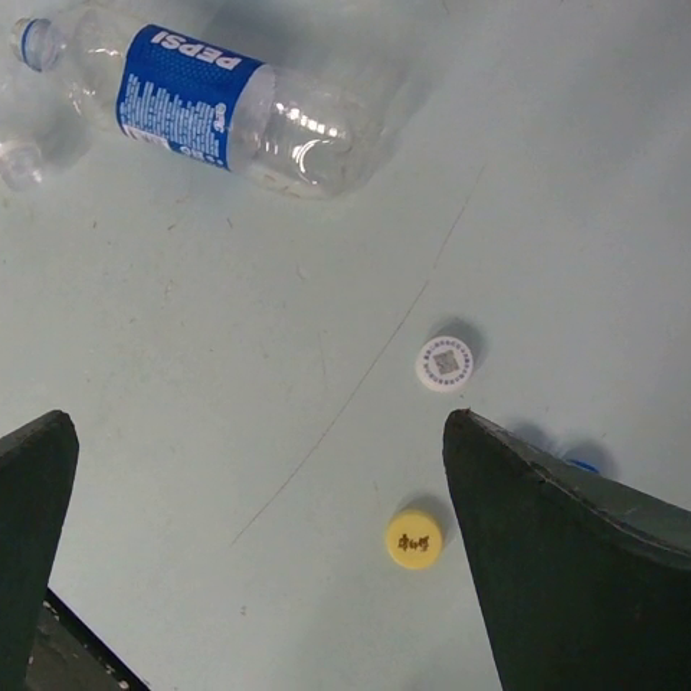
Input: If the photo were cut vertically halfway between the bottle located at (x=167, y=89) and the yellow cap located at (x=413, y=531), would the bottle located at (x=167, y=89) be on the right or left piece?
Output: left
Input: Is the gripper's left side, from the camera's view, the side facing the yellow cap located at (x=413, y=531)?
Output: no
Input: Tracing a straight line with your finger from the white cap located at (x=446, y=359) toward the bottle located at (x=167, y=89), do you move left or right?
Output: left
